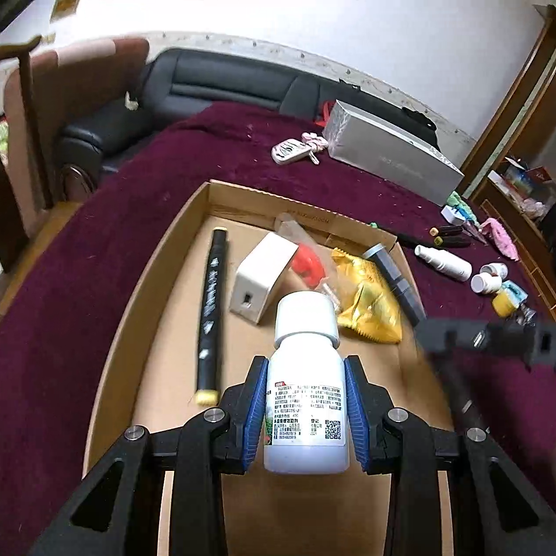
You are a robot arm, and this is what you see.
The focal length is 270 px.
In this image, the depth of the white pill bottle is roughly 8.1 cm.
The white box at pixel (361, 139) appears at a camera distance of 42.3 cm.
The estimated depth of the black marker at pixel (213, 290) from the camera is 17.3 cm.
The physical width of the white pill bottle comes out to 3.0 cm.
